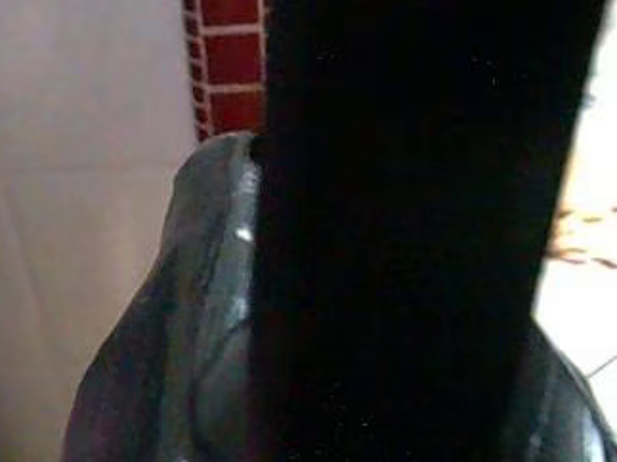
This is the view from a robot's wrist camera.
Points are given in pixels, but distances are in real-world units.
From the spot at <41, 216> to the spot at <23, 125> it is 9.4 cm.
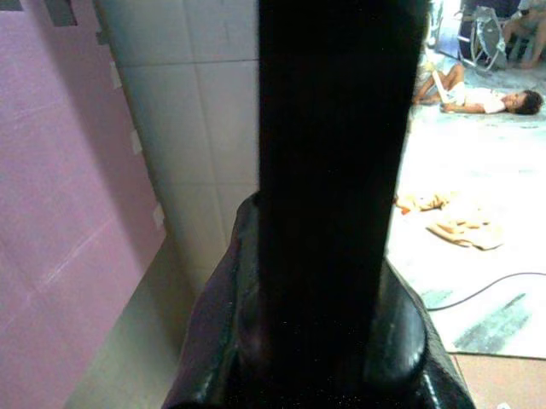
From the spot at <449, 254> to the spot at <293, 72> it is 127.4 cm.
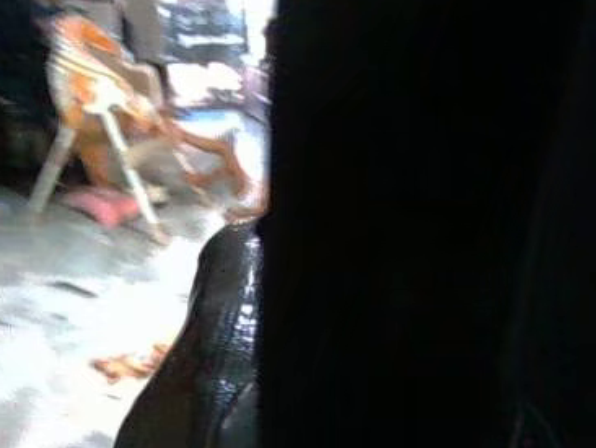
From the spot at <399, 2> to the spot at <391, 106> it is 0.9 cm.
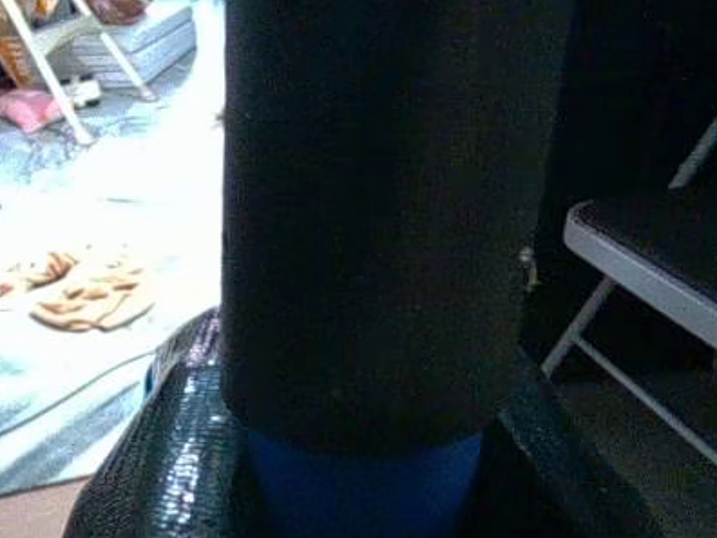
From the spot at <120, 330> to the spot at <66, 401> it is 22.3 cm.
